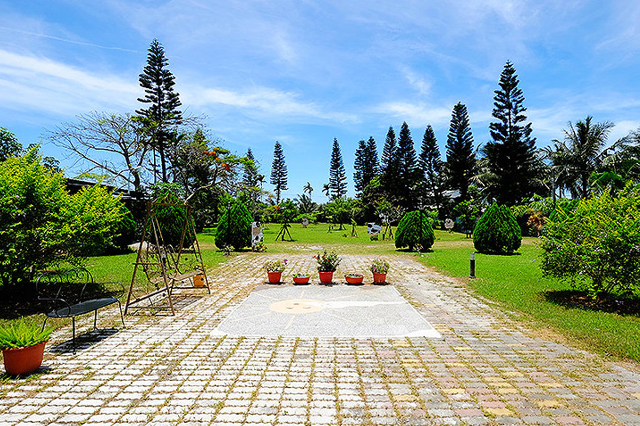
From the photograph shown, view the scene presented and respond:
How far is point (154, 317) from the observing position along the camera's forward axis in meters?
6.26

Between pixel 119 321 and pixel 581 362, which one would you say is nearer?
pixel 581 362

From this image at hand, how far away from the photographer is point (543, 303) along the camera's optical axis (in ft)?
22.8

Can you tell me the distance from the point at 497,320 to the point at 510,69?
101 feet

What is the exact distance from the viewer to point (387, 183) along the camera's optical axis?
44.7 metres

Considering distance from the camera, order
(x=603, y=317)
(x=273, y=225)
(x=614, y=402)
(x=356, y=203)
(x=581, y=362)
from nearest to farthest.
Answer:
1. (x=614, y=402)
2. (x=581, y=362)
3. (x=603, y=317)
4. (x=356, y=203)
5. (x=273, y=225)

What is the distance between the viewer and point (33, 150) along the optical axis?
6881 millimetres

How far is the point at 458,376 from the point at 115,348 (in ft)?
12.8

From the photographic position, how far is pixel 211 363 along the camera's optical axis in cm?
416

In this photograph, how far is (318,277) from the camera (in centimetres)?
1020

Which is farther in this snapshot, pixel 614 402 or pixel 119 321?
pixel 119 321

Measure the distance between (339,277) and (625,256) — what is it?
6.25 metres

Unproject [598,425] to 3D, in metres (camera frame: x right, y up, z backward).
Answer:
(2.08, -1.59, -2.79)

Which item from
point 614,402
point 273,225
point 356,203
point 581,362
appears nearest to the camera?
point 614,402

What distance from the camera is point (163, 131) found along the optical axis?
86.7 feet

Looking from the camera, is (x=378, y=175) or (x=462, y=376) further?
(x=378, y=175)

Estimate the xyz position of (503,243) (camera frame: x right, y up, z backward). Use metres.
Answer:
(7.52, -1.27, -15.45)

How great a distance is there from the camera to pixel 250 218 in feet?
58.1

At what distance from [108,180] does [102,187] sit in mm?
14494

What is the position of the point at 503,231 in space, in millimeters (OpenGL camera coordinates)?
(7473, -777, -15406)

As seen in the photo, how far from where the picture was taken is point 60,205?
22.2 ft

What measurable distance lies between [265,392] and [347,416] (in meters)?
0.84

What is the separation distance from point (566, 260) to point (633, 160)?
21.9 m
